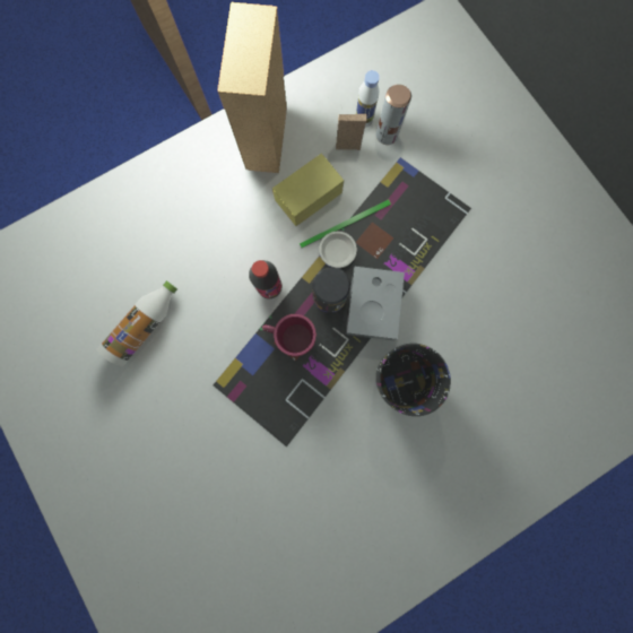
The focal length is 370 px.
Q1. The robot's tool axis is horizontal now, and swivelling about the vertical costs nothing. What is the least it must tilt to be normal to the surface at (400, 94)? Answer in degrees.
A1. 90 degrees.

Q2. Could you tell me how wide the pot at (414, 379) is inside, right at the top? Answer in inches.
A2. 5.1 inches.

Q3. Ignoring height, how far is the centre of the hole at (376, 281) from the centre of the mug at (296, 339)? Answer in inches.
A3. 8.1 inches.

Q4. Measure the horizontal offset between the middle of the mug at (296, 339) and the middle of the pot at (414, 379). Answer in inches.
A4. 9.5 inches.

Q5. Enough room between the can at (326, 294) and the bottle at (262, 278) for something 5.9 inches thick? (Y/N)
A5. N.

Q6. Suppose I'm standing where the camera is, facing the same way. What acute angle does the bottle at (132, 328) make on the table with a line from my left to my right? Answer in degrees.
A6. 52 degrees.

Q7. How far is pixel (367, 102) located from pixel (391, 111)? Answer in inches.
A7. 2.8 inches.

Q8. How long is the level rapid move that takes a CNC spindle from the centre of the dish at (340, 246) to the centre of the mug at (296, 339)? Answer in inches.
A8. 8.6 inches.

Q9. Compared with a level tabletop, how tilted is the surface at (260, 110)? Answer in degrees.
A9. 90 degrees.

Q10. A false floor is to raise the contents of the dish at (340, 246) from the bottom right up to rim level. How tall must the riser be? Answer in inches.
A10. 0.5 inches.

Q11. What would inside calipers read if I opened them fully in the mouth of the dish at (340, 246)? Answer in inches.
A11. 2.9 inches.

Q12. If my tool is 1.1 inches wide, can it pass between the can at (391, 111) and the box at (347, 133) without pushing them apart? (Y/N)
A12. Y.

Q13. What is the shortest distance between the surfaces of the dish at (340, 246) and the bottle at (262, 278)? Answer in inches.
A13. 4.0 inches.

